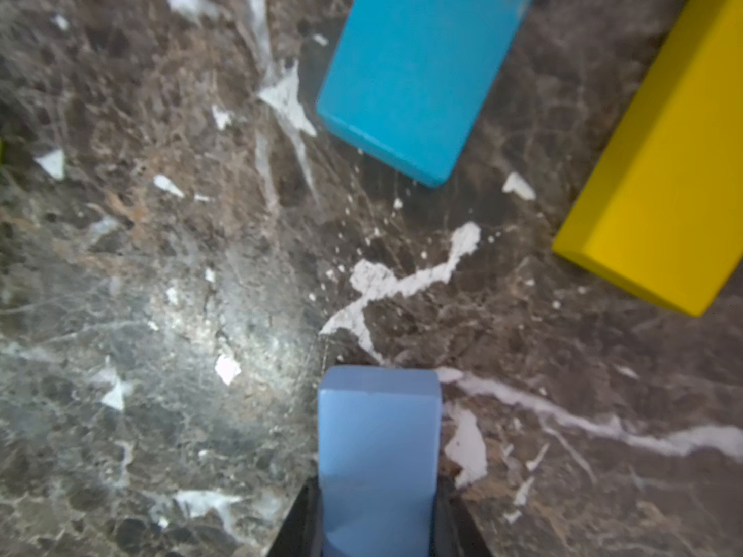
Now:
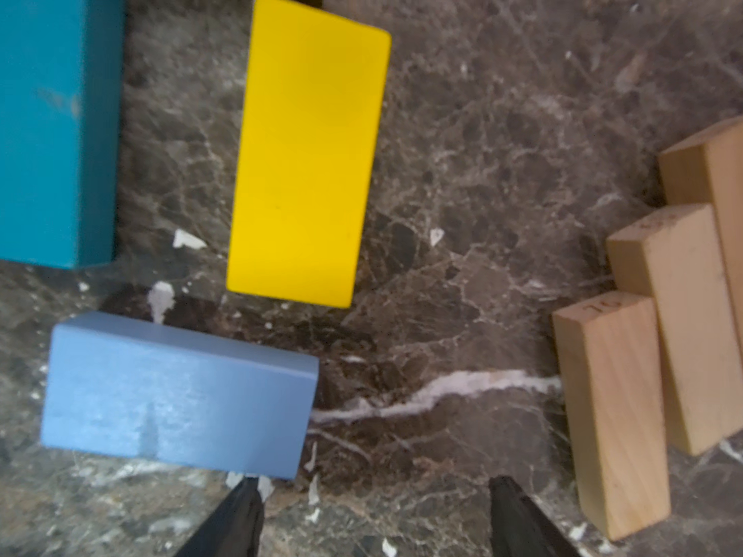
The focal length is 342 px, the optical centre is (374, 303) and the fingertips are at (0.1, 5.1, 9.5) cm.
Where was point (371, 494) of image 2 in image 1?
[578, 519]
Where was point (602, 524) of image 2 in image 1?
out of view
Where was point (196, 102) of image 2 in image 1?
[589, 39]
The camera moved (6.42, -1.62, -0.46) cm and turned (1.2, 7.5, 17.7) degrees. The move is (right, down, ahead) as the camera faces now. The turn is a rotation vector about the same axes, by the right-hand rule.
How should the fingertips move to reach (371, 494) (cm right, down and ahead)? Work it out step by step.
In image 1: (578, 519)
Lens distortion: small
Without the rotation = (578, 519) rotated by (-1.2, -7.5, -17.7) degrees = (576, 451)
Shift in x = 576 - 371 = 205 px
Pixels from centre = 576 - 374 = 202 px
Depth = (focal length * move right - pixels from centre * move ahead) / shift = (342 * 6.42 - 202 * (-0.46)) / 205 = (2195.64 - (-92.92)) / 205 = 2288.56 / 205 = 11.2 cm
Right of the camera: about -0.1 cm
Down from the camera: about 5.8 cm
From the fingertips = (right, down, depth) - fingertips = (-0.1, 5.8, 11.2) - (0.1, 5.1, 9.5) = (-0.2, 0.7, 1.7) cm
Is that point where the fingertips would close? maybe
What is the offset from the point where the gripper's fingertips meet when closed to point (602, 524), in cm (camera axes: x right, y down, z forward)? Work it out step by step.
In image 1: out of view, so can't triangulate
Depth by eye: about 11.8 cm
Right of the camera: about 7.9 cm
Down from the camera: about 7.1 cm
From the fingertips = (right, down, depth) - fingertips = (7.9, 7.1, 11.8) - (0.1, 5.1, 9.5) = (7.8, 2.0, 2.3) cm
Is that point where the fingertips would close? no
